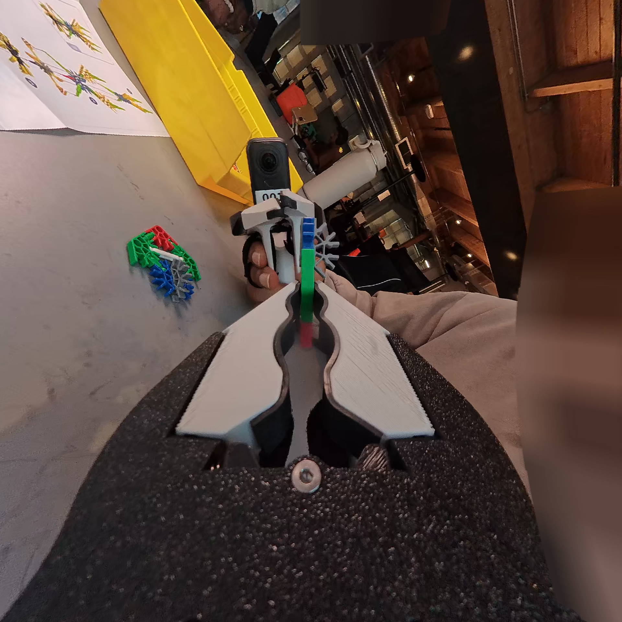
Can you tell me whether the green connector at <307, 269> or the white bottle at <343, 178> is closer to the camera? Tell me briefly.
The green connector is closer to the camera.

Could you estimate how far the grey table at <67, 336> is from the camera? Tell me briefly.
145mm from the camera.

How far off is the instruction sheet at <50, 84> from the blue snowflake at <308, 232>? Tell me briefly.
Close to 282mm.

Compare the blue snowflake at <308, 232> with the instruction sheet at <50, 84>: which one is closer to the camera? Tell me briefly.
The blue snowflake is the nearer one.

What depth would a depth sensor at the camera report for the surface at <294, 64>? Tell me briefly.
Maybe 4839mm.

Estimate depth: the surface at <469, 105>. Tell me briefly.
Roughly 3211mm.

Identify the one closer to the camera: the surface at <524, 71> or the surface at <205, 268>. Tell me briefly.
Going with the surface at <205, 268>.

